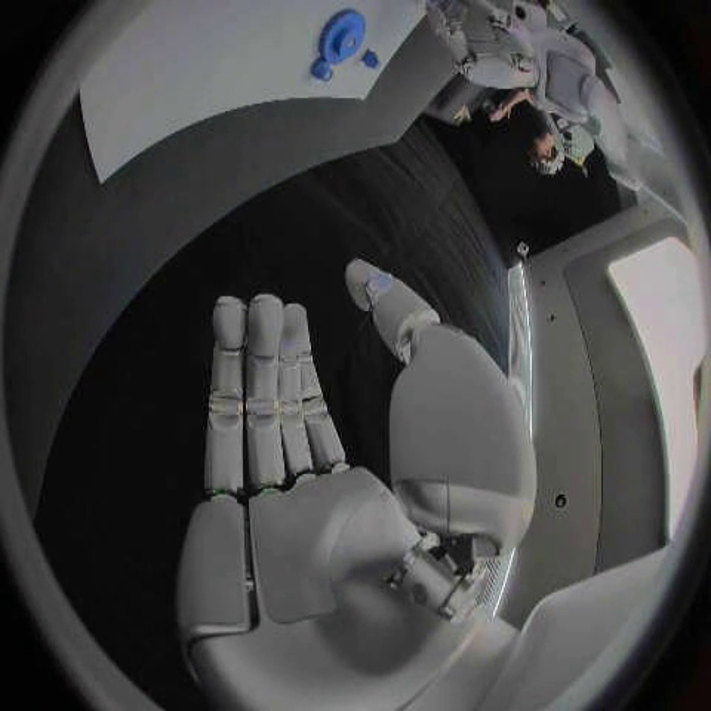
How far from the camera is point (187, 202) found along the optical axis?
159mm

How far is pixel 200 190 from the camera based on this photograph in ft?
0.54

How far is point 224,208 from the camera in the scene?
0.23 m

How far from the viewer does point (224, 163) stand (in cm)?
16.7

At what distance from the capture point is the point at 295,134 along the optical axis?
0.22 metres

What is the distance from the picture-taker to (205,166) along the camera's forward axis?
146 millimetres

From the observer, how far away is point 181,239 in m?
0.19

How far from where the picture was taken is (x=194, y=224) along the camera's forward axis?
0.640ft

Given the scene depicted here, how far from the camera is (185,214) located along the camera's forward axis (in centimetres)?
16.9
